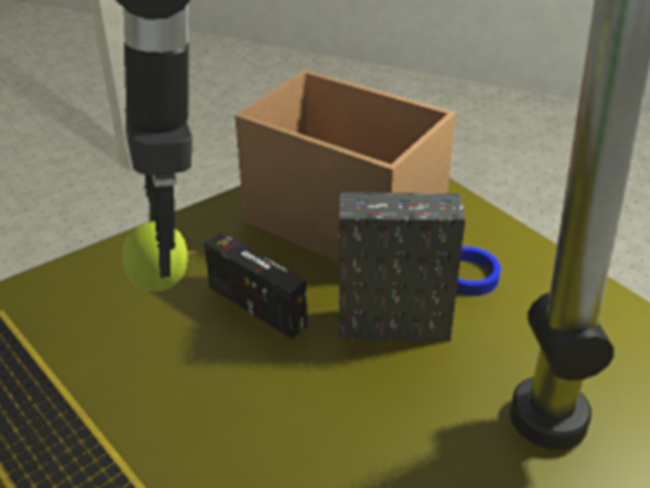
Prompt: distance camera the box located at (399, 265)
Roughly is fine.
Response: 105cm

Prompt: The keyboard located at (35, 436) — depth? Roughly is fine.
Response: 98cm

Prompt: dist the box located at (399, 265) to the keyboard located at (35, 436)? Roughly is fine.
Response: 53cm

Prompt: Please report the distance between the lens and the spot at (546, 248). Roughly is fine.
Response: 131cm

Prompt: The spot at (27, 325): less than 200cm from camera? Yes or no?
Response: yes

